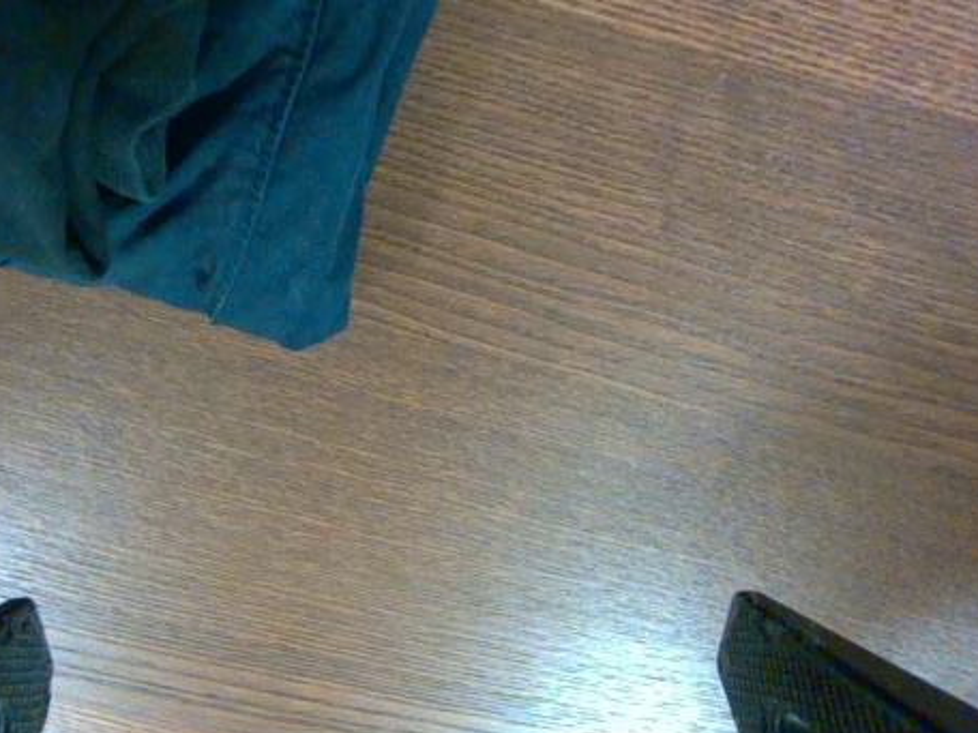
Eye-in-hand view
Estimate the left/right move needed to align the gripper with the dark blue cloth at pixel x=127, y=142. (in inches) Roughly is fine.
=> left by 2 inches
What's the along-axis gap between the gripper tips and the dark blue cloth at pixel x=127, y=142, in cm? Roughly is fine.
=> approximately 9 centimeters
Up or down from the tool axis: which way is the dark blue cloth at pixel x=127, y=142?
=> up
